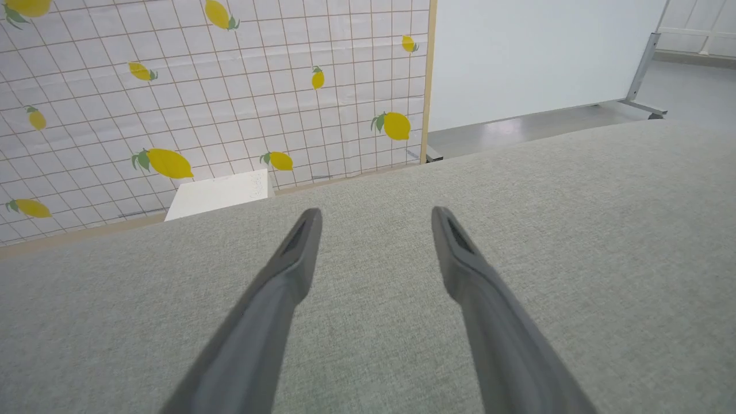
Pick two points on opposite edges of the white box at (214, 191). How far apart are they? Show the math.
True span ≈ 23.0 cm
Edges: (172, 202), (269, 178)
Span in the image = √((269 − 172)² + (202 − 178)²) = 100 px
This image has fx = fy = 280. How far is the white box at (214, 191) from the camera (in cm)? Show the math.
Distance from the camera = focal length × true span / span in the image = 280 × 23.0 / 100 = 64.4 cm
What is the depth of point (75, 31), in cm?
48.1
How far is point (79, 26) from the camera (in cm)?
47.9
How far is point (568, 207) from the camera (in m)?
0.23
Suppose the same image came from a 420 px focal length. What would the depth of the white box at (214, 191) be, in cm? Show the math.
Distance from the camera = focal length × true span / span in the image = 420 × 23.0 / 100 = 96.6 cm
